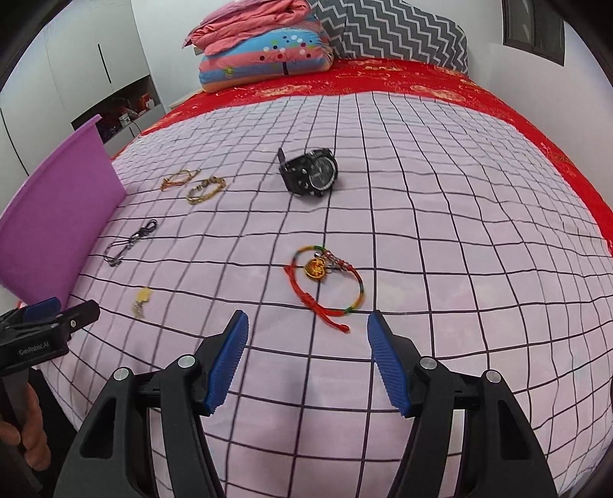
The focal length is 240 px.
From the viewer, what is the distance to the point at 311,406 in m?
0.143

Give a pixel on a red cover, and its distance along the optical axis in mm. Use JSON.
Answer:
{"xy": [402, 78], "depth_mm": 738}

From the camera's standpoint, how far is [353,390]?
0.147m

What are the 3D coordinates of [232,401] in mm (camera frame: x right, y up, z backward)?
(-56, -105, -148)

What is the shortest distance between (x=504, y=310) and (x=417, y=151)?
0.272m

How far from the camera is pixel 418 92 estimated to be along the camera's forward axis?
0.584 metres

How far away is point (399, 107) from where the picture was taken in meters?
0.455

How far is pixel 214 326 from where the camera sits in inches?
7.31

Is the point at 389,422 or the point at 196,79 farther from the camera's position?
the point at 196,79

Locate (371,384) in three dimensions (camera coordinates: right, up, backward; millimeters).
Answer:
(45, -87, -147)

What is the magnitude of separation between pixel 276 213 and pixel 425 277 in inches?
6.73

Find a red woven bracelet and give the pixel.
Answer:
(323, 285)

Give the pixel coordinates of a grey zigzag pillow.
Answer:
(398, 32)

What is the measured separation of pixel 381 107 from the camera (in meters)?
0.464

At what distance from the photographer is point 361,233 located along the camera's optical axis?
224mm

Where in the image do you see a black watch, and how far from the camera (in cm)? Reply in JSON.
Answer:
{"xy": [310, 172], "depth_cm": 24.3}

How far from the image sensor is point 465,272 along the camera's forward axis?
0.185 m

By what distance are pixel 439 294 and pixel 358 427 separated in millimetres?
125

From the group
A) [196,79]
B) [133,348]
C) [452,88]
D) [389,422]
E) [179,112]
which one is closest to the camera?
[389,422]

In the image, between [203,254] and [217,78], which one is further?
[217,78]

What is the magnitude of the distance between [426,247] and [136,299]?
1.031 ft
